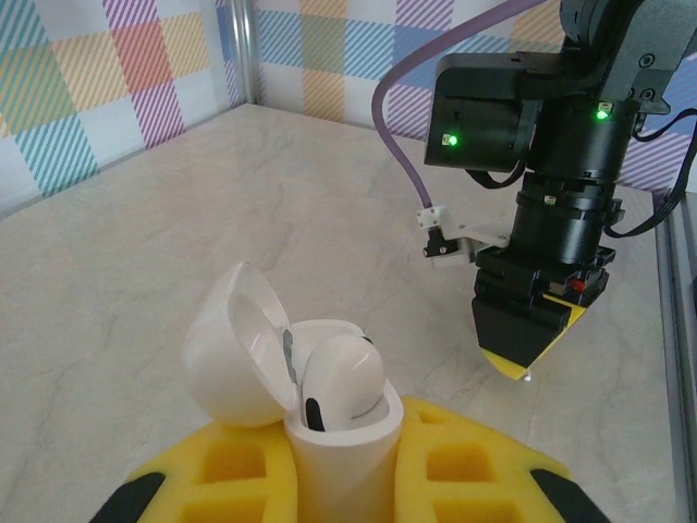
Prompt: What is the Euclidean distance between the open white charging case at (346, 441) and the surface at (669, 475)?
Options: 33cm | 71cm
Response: 33cm

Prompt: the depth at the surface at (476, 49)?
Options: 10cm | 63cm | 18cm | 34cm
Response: 63cm

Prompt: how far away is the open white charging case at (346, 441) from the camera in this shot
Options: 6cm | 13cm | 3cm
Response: 6cm

